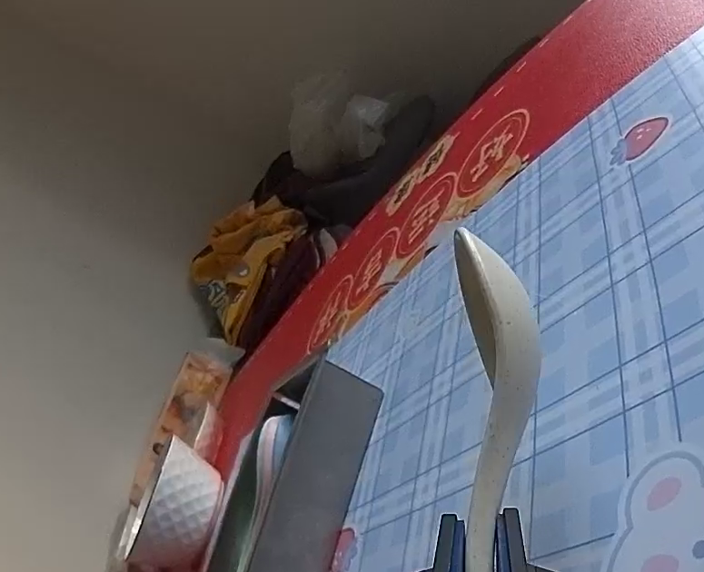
closest between the point at [394, 19] and the point at [369, 438]	point at [369, 438]
closest between the point at [403, 49] and the point at [647, 548]	point at [647, 548]
closest between the point at [610, 537] and the point at [84, 225]	point at [610, 537]
the point at [692, 387] depth value (millimeters)	116
